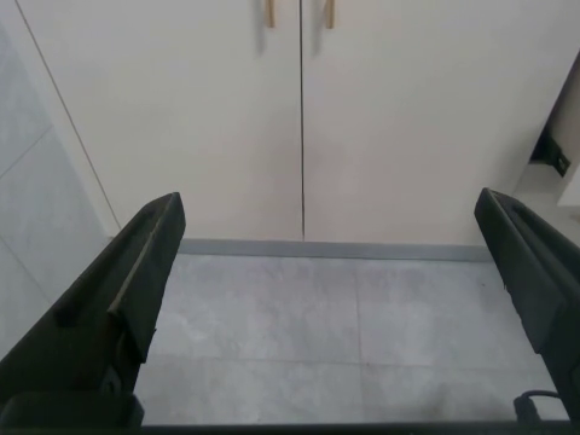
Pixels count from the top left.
Prompt: whats closer to the camera point [456, 280] or point [427, 404]
Response: Point [427, 404].

Prompt: Is point [392, 220] less than 49 centimetres away from where the picture was taken?
Response: No.

Prompt: Looking at this photo, what's the depth of point [225, 167], in cm?
Response: About 78 centimetres.

Prompt: Give the depth of point [323, 231] relative to the camera. [cm]
Response: About 89 centimetres.

Prompt: How far is point [456, 280] to point [47, 230], in cm?
Response: About 89 centimetres.

